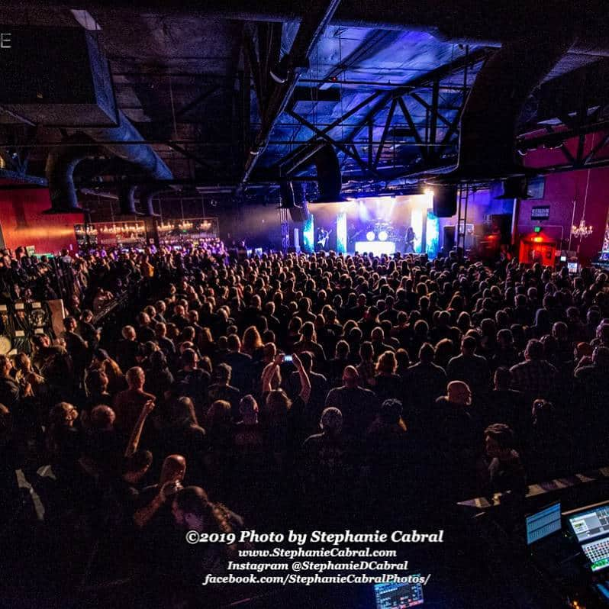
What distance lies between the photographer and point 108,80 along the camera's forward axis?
3.80 metres

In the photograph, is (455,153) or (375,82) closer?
(375,82)

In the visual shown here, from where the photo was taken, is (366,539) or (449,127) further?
(449,127)

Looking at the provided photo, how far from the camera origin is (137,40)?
4.09 m

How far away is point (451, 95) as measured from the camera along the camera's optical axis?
7094 mm

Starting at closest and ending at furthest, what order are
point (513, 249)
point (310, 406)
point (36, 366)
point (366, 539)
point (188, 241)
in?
1. point (366, 539)
2. point (310, 406)
3. point (36, 366)
4. point (513, 249)
5. point (188, 241)

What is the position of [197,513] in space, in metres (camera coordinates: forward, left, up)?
(2.22, 0.64, -1.25)

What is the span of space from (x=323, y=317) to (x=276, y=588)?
3798 millimetres

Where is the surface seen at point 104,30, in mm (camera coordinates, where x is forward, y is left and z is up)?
(3816, 2051, 2811)

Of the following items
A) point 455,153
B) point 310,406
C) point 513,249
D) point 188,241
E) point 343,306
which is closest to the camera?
point 310,406

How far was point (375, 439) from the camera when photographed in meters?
3.10

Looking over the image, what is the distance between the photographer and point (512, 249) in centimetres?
1459

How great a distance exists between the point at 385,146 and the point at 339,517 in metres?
10.6

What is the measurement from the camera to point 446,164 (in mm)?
7012

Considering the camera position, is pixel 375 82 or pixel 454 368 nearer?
pixel 454 368

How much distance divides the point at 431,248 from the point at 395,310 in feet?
51.4

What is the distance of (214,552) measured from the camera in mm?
2242

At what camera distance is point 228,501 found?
10.4 feet

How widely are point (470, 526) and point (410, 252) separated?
21.3 metres

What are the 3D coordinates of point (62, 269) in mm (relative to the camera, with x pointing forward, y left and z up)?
(9797, 6371, 916)

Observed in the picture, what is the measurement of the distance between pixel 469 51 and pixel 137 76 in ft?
14.6

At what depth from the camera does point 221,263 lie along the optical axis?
13.3 meters

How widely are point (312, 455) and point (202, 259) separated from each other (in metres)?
12.1
